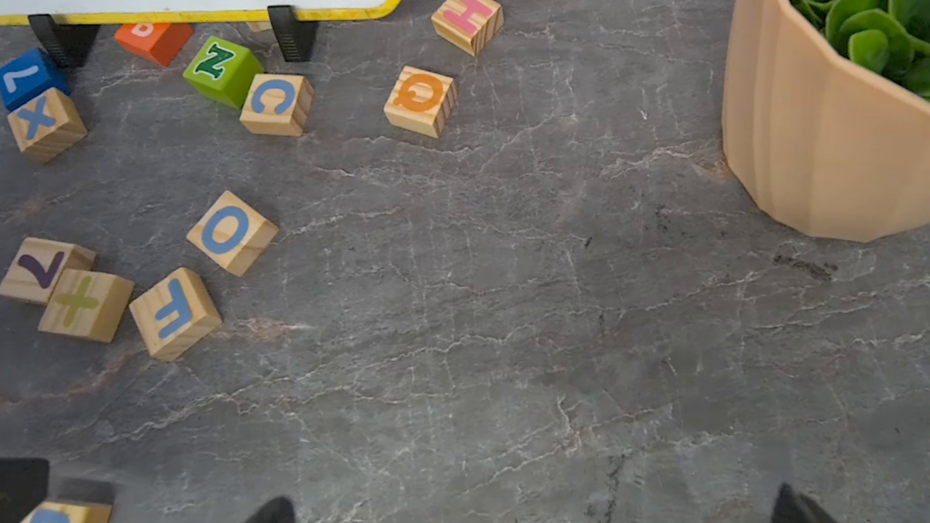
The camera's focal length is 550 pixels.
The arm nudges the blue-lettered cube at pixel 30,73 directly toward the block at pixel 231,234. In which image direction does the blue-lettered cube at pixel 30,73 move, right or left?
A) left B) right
B) right
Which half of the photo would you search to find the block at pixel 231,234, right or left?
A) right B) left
B) left
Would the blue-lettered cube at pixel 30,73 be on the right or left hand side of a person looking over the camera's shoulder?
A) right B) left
B) left
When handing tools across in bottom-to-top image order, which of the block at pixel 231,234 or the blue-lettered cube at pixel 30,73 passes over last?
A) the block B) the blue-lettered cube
B) the blue-lettered cube
